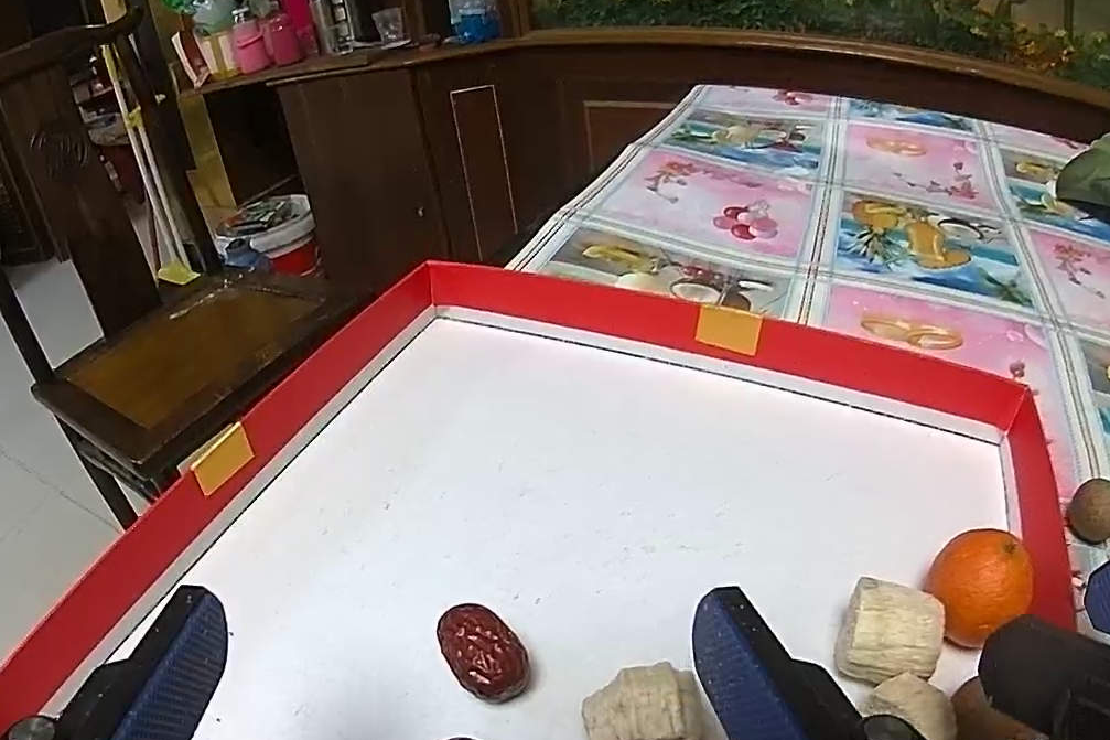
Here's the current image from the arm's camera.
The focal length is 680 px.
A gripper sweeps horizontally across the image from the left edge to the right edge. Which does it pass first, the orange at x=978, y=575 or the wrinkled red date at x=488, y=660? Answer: the wrinkled red date
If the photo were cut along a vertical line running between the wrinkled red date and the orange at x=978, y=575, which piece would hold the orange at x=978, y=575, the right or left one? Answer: right
